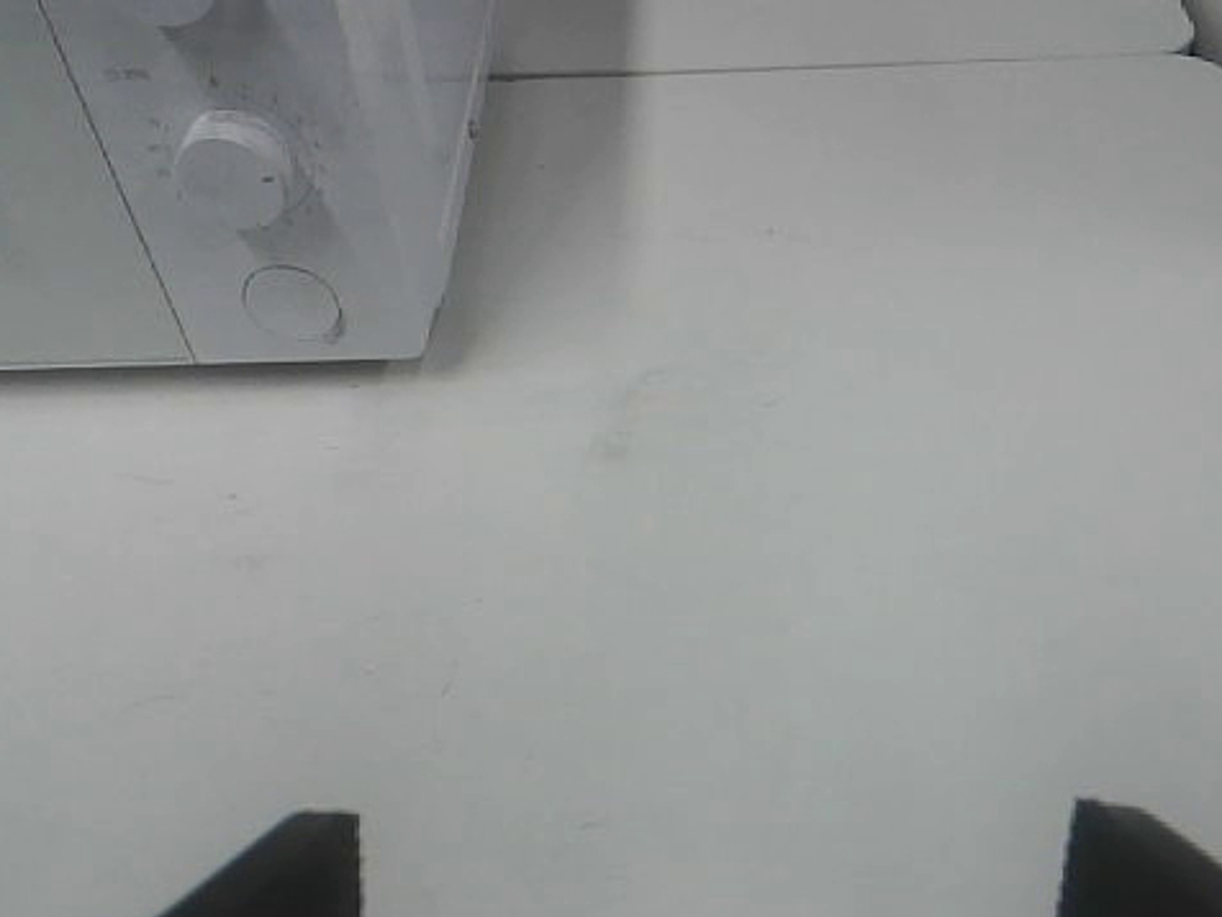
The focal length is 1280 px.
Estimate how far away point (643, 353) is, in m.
0.542
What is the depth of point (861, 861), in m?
0.387
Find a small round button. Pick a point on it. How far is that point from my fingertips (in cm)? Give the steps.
Where the fingertips would meet: pixel (711, 901), depth ≈ 12.0 cm
Small round button: pixel (288, 301), depth ≈ 49.3 cm
Ahead = object depth - fingertip depth = 49.3 - 12.0 = 37.3 cm
Right of the fingertips ≈ -16.1 cm
Down from the fingertips ≈ -13.3 cm
Total distance = √(ahead² + right² + down²) = √(37.3² + (-16.1)² + (-13.3)²) = 42.7 cm
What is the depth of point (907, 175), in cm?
61.9
